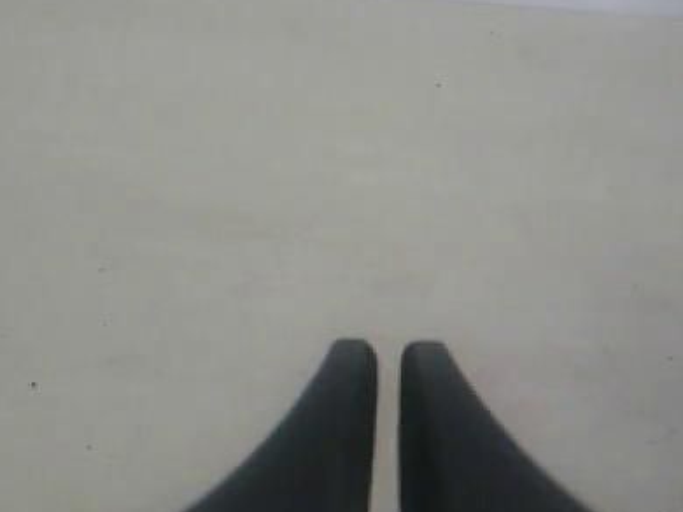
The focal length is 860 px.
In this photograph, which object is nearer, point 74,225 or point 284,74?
point 74,225

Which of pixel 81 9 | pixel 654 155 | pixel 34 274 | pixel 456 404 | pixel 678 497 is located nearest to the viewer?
pixel 456 404

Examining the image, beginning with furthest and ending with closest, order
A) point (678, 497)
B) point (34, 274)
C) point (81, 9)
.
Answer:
point (81, 9) → point (34, 274) → point (678, 497)

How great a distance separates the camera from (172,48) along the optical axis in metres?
0.555

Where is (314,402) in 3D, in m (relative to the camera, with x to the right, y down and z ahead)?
(-0.003, 0.016, 0.097)

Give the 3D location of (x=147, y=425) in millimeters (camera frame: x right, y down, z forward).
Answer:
(-69, 60, 323)

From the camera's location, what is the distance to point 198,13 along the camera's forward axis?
59.9 cm

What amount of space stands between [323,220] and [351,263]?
35 millimetres

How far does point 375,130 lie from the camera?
1.607 feet

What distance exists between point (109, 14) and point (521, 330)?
37.3 centimetres

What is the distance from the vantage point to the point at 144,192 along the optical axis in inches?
17.04

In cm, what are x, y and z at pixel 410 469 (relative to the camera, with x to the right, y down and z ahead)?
(0.8, 2.4, 9.8)

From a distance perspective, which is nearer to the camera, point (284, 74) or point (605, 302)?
point (605, 302)

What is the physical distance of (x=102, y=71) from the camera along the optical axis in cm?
52.5

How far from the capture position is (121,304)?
0.371 metres

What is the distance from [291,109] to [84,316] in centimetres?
19.1

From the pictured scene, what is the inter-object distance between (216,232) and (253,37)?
0.210 m

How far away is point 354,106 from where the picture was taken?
20.07 inches

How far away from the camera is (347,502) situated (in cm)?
7.7

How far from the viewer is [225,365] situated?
34.6cm

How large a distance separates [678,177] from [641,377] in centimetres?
16.2

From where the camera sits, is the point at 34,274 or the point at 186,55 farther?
the point at 186,55

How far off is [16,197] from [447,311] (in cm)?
21.3
